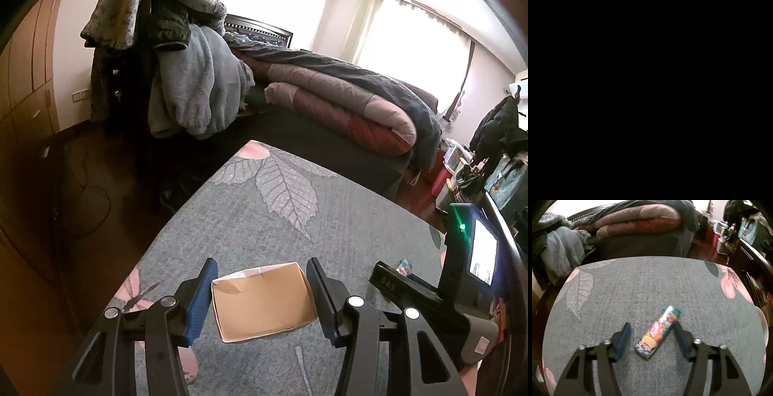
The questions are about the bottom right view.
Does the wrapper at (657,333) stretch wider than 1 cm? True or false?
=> True.
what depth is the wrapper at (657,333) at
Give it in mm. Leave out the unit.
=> 109
